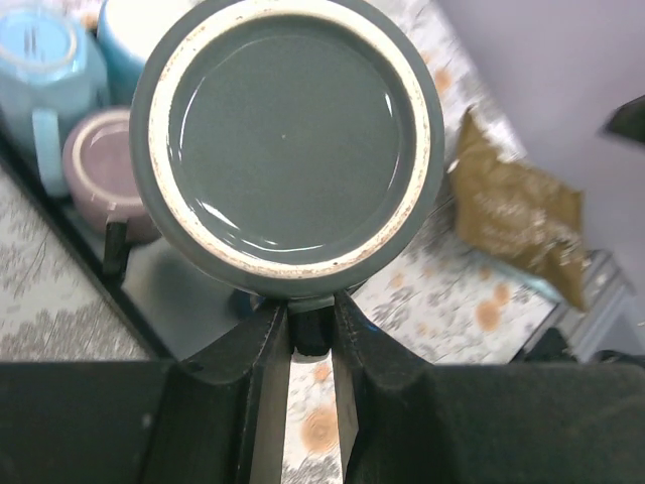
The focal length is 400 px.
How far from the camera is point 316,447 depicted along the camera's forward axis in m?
0.381

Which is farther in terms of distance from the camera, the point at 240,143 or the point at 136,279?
the point at 136,279

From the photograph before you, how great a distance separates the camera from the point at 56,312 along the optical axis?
31.7 cm

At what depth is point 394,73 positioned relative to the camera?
0.097 meters

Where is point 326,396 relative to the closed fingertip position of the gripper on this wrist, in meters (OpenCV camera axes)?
(0.013, 0.133, 0.245)

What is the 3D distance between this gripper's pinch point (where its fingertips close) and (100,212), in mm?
197

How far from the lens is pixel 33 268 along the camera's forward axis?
31.7 cm

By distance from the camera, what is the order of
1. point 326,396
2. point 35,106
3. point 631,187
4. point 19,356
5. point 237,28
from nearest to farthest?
point 237,28 < point 35,106 < point 19,356 < point 326,396 < point 631,187

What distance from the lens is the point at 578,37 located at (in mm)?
506

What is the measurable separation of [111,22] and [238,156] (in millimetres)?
274

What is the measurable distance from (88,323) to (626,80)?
26.19 inches

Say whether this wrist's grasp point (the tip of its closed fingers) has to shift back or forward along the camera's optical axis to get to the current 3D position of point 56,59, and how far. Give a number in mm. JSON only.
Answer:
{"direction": "forward", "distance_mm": 103}

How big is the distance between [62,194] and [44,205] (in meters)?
0.021

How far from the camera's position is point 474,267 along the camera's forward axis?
51.0 centimetres

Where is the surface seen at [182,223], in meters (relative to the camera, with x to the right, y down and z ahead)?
(-0.032, -0.005, 0.096)

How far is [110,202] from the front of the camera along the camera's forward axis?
0.270 metres

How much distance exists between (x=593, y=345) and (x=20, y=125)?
2.390 feet

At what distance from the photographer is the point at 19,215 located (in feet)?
1.050

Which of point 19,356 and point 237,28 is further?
point 19,356

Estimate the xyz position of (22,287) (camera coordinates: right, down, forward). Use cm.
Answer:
(-23.3, 3.4, 31.1)

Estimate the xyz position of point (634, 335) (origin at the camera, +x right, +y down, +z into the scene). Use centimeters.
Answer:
(51.0, 14.3, 62.3)

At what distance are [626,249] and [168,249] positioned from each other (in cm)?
66.8

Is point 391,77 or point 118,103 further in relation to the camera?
point 118,103

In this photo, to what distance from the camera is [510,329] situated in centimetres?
51.5

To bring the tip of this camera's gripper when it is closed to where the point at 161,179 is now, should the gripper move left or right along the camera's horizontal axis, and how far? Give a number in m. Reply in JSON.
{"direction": "left", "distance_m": 0.036}

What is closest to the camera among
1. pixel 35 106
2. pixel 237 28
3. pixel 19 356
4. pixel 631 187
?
pixel 237 28

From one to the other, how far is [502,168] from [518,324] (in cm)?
20.7
